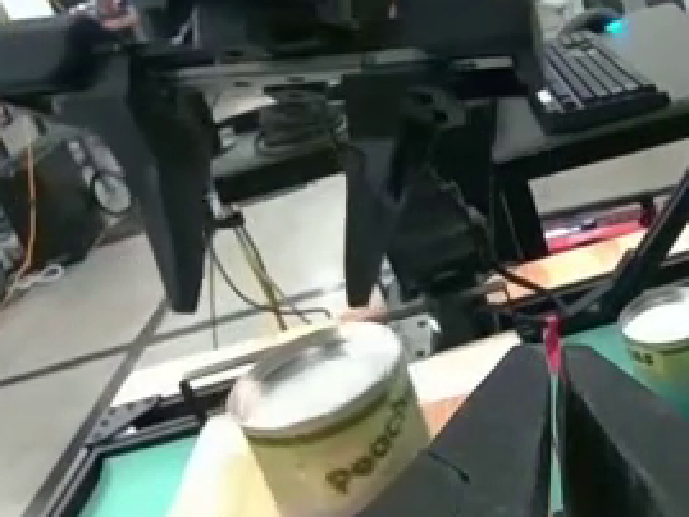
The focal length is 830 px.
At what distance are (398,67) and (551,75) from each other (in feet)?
3.24

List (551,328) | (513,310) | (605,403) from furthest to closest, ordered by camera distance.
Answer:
(513,310) > (551,328) > (605,403)

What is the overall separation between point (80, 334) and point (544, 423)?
12.450ft

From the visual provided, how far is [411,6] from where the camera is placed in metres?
0.26

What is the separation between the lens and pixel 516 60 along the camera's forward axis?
0.859 ft

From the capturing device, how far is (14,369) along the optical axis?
3.61 meters

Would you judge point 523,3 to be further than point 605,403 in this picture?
Yes

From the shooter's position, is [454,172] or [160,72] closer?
[160,72]

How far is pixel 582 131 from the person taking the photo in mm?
1036

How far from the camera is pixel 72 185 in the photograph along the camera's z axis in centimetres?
483.2

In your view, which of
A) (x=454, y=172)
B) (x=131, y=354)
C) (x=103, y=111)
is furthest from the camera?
(x=131, y=354)

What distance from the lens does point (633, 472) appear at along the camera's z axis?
0.223 feet

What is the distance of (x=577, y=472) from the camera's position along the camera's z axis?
8.7cm

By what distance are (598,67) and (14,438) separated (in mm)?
2592

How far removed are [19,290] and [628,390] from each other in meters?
4.80

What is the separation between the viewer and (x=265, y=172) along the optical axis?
115.1cm

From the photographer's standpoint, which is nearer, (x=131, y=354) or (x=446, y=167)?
(x=446, y=167)

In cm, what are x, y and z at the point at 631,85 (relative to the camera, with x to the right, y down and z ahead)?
(37.3, -22.5, 103.2)

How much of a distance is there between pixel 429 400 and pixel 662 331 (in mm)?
172

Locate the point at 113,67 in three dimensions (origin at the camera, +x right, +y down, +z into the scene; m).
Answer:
(-0.075, -0.063, 0.288)

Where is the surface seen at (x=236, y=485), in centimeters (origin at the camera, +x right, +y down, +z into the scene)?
(-5.4, 11.8, 45.1)

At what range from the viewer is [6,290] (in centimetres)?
454.5

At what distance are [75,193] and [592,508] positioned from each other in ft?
16.33
